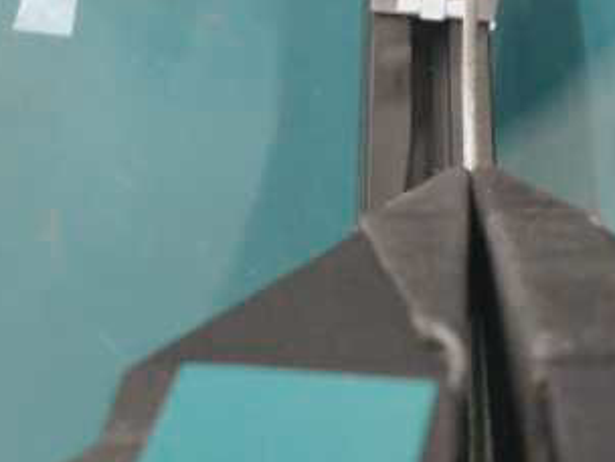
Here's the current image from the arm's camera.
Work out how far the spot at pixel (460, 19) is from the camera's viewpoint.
Around 211 mm.
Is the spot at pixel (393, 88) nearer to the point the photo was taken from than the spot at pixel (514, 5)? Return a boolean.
True
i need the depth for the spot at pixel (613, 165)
246 mm, roughly.
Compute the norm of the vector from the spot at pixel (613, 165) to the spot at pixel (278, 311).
That's roughly 161 mm.
